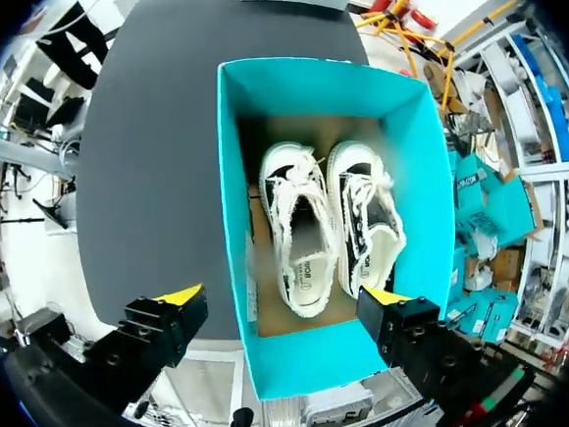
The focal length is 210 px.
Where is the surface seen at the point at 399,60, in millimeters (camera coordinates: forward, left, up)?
(1198, -989, 1328)

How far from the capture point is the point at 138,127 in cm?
30.1

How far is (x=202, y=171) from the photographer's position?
322 millimetres

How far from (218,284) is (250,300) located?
4.64 inches

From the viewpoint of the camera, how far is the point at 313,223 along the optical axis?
270 mm

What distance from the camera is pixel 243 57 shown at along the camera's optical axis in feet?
1.070

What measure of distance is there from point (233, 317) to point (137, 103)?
464mm

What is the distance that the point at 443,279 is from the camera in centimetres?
21.4

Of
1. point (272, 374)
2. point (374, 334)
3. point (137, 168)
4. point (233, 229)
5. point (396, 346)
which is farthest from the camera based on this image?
point (137, 168)

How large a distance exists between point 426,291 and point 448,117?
1597 mm

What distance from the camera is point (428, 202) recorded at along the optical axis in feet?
0.821

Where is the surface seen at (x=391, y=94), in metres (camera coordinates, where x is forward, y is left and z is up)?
(0.246, -0.164, 0.183)

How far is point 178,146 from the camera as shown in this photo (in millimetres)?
315

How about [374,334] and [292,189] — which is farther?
[292,189]

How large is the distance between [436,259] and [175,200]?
422 mm

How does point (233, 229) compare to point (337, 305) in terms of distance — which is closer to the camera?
point (233, 229)

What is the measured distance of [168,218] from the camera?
1.030 feet

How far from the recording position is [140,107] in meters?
0.300

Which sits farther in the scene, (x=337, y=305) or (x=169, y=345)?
(x=337, y=305)

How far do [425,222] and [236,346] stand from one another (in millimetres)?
400

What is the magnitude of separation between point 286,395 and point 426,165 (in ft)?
1.208

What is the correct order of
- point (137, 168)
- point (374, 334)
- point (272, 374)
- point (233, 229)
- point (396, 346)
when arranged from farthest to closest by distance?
point (137, 168) → point (272, 374) → point (233, 229) → point (374, 334) → point (396, 346)

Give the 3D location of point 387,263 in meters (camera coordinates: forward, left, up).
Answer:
(0.290, -0.162, -0.078)
